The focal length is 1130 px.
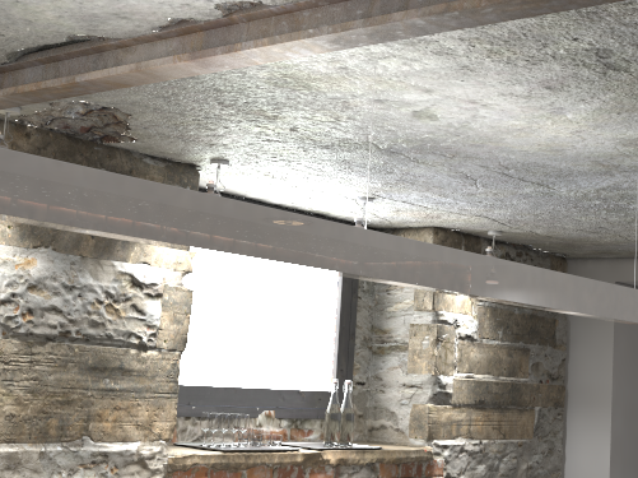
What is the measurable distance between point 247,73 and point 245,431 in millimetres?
2095

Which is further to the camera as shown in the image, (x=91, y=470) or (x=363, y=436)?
(x=363, y=436)

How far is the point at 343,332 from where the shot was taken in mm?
5546

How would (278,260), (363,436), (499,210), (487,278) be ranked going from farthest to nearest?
(363,436)
(499,210)
(487,278)
(278,260)

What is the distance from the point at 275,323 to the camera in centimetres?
523

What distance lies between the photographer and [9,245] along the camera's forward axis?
3.72m

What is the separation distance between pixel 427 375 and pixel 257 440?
3.82ft

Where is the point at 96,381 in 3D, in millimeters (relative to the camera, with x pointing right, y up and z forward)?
(-774, -496, 3957)

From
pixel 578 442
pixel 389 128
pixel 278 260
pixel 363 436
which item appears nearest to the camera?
pixel 278 260

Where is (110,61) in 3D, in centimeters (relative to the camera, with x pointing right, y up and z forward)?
(-51, 43, 275)

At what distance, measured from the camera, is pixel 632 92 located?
2847 mm

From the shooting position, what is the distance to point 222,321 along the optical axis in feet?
16.3

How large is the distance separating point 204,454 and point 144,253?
81cm

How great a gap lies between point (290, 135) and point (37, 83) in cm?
100

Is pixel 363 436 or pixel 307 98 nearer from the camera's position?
pixel 307 98

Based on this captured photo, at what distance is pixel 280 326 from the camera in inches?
207

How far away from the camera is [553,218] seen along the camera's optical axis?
508cm

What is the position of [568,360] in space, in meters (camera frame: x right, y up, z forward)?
(1.44, -0.70, 6.51)

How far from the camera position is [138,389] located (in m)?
4.10

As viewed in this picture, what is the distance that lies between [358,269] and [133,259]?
1644mm

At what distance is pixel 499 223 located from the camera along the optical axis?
17.5 ft

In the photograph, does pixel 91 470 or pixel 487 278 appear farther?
pixel 91 470

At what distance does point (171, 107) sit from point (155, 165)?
84 cm
